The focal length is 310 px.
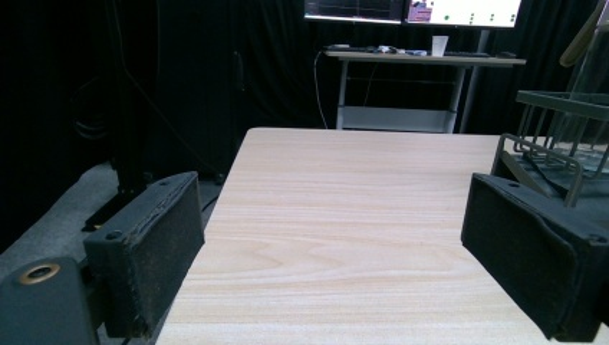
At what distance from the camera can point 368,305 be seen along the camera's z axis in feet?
0.581

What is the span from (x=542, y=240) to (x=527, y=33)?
103.73 inches

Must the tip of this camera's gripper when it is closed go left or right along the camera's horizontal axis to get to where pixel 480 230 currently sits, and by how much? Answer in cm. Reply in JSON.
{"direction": "right", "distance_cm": 4.1}

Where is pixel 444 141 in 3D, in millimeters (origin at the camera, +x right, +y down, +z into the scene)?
(230, -51, 511)

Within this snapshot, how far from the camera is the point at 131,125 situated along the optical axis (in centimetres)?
131.4

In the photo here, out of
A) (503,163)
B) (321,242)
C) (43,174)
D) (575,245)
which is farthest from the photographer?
(43,174)

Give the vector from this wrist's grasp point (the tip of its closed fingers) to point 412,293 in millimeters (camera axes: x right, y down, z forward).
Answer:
(56, 65, 73)

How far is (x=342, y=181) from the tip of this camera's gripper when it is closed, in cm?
22.5

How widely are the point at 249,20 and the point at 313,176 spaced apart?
6.638ft

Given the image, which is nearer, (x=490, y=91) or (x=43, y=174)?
(x=43, y=174)

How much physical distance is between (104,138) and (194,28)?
2.148 feet

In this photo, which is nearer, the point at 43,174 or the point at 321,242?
the point at 321,242

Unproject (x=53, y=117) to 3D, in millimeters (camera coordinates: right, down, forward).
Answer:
(-939, -209, 1159)

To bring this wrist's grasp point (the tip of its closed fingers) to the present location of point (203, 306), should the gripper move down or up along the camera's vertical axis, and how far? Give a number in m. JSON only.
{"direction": "down", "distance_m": 0.067}

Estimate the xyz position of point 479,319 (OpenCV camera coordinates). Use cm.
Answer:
(9.6, 8.1, 17.0)

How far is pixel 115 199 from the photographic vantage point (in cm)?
144.4

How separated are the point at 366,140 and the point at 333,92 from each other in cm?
183.6

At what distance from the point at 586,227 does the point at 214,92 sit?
1.631m

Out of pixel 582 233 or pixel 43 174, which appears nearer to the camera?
pixel 582 233

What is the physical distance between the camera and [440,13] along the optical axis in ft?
5.986

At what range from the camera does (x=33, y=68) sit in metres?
1.048

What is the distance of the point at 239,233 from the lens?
0.238 m

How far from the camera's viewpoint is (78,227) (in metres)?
1.298

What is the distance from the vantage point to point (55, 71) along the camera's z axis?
115.2 cm

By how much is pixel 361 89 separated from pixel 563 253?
223.4cm

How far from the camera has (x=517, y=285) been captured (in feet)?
0.248

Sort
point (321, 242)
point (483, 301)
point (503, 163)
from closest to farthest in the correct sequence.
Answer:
point (483, 301) → point (321, 242) → point (503, 163)
